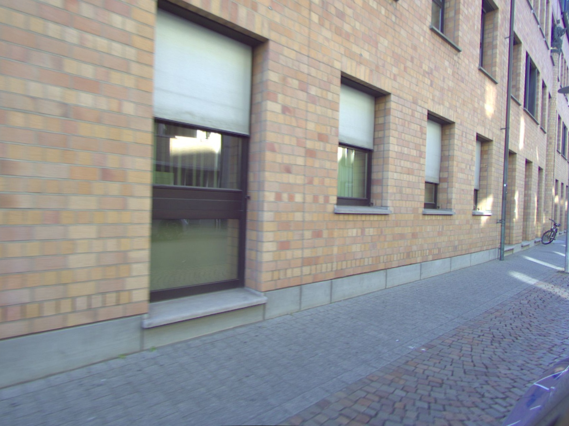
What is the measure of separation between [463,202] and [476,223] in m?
1.15

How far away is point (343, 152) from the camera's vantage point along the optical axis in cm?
655

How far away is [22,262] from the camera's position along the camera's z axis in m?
2.71

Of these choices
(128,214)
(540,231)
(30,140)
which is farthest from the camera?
(540,231)

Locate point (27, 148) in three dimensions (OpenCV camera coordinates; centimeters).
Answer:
(-207, -50, 270)

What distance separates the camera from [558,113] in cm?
1938

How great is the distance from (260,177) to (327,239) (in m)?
1.51

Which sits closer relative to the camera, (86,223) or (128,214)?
(86,223)

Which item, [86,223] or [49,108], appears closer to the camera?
[49,108]

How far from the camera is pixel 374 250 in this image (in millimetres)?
6320

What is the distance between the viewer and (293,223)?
4.89m

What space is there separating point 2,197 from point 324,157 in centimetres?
396

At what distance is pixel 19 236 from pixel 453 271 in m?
8.60

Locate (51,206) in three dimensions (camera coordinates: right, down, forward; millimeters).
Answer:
(-1960, -49, 2843)

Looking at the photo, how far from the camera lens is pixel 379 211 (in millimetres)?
6276

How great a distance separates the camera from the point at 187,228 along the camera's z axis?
4364mm

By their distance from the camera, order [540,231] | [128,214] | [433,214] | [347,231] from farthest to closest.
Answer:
[540,231] → [433,214] → [347,231] → [128,214]

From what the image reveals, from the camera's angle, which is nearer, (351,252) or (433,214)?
(351,252)

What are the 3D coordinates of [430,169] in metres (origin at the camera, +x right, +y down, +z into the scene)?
(3.36, -0.98, 8.42)

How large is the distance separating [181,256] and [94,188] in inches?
59.0

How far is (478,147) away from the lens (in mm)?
10691

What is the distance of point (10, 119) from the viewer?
103 inches

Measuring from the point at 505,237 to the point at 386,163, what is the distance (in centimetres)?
683
